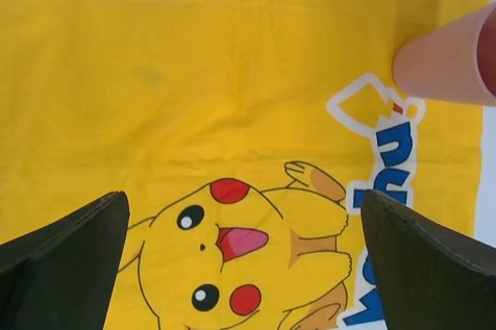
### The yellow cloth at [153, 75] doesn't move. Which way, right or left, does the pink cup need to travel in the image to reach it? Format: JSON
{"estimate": "left"}

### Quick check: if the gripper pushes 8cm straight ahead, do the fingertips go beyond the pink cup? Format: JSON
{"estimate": false}

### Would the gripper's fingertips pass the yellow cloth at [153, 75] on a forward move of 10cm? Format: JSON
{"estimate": false}

